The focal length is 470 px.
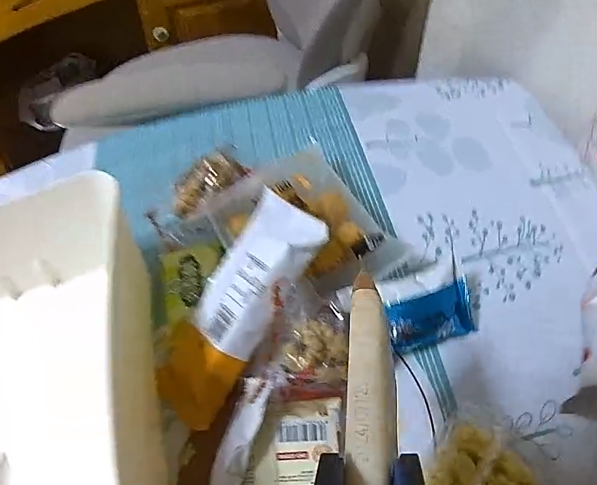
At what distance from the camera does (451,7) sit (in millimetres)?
426

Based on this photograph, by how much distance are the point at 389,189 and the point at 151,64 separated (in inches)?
26.89

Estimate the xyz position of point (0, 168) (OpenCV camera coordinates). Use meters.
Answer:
(-0.861, -0.263, 1.143)

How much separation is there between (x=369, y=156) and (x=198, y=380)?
0.22 m

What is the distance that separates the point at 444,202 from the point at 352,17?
0.28 meters

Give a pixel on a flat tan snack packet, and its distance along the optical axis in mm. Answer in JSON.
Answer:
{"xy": [373, 400], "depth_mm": 129}

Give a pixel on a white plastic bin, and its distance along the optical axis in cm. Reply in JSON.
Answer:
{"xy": [9, 332], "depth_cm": 28.8}

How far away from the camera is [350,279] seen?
26.5cm

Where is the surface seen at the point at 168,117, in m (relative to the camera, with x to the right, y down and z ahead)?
(-0.122, -0.121, 0.417)

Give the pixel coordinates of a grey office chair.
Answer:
[243, 60]

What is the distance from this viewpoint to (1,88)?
112.8 centimetres

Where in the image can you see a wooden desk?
[9, 22]

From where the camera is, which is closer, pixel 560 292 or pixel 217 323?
pixel 217 323

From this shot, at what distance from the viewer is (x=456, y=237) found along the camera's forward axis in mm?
319

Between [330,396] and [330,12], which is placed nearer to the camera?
[330,396]

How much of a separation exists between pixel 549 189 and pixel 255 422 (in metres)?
0.30

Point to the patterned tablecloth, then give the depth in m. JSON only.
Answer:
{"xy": [515, 203], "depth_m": 0.340}

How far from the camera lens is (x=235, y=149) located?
14.99 inches

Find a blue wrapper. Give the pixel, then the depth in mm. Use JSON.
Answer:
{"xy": [432, 313], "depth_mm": 256}

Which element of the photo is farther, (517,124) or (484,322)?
(517,124)

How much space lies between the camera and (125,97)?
406 millimetres

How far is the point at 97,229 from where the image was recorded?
11.00 inches

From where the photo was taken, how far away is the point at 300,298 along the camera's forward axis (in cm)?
23.1
